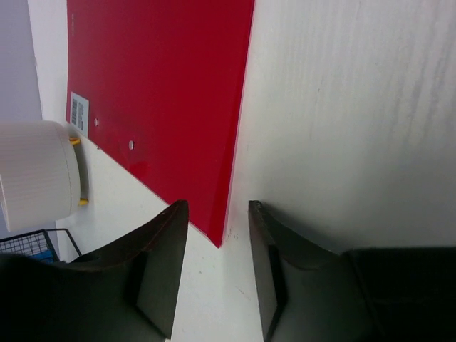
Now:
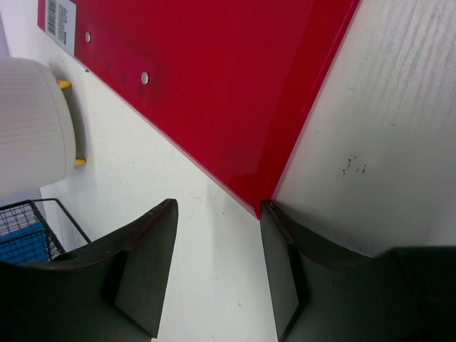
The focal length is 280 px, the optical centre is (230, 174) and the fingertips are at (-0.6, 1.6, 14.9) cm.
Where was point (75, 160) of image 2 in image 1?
[80, 200]
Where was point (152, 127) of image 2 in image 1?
[136, 180]
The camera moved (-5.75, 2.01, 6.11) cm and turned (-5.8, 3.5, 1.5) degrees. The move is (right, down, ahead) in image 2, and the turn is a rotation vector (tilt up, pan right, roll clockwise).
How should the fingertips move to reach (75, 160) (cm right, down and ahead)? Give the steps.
In image 1: (80, 200)
Lens distortion: small
Corrected for the turn = (80, 200) rotated by (5.8, -3.5, -1.5) degrees = (58, 176)
Disparity in x = 58 − 75 = -17 px
Pixels from centre = 58 − 230 = -172 px
Depth = (focal length × move right − pixels from centre × move ahead) ÷ disparity = (280 × (-5.75) − (-172) × 6.11) ÷ (-17) = (-1610 − (-1050.92)) ÷ (-17) = -559.08 ÷ (-17) = 32.9 cm
Right of the camera ≈ -18.4 cm
Down from the camera ≈ -1.7 cm
Offset = (right, down, depth) − fingertips = (-18.4, -1.7, 32.9) − (-0.6, 1.6, 14.9) = (-17.8, -3.3, 18.0) cm
Would the fingertips close on that exact spot? no
